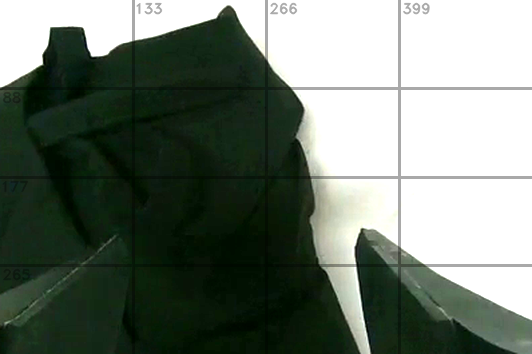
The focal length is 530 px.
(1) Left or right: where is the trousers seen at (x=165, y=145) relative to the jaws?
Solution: The trousers seen at (x=165, y=145) lie to the gripper's left.
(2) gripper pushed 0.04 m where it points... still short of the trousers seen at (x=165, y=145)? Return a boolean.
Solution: True
